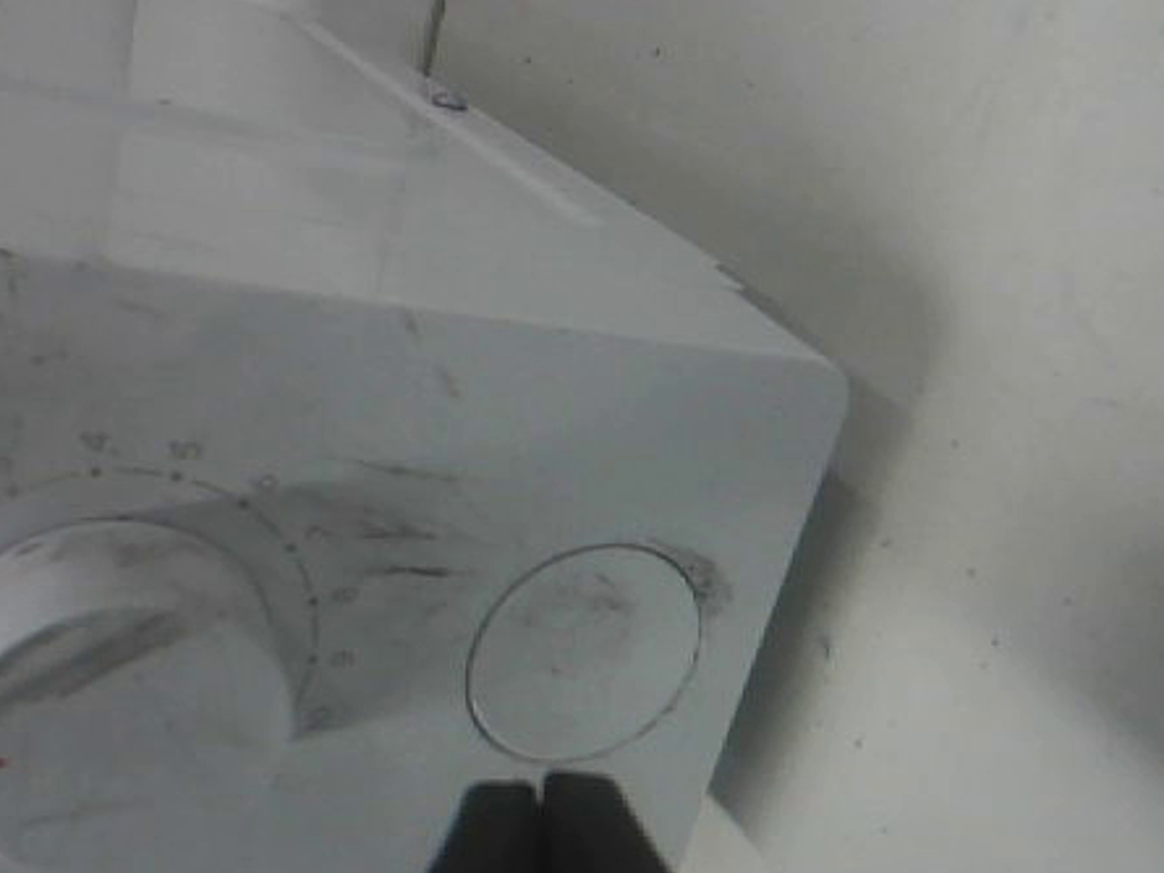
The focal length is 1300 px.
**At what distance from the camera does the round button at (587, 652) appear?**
About 7.1 in.

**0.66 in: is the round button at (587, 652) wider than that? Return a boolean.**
True

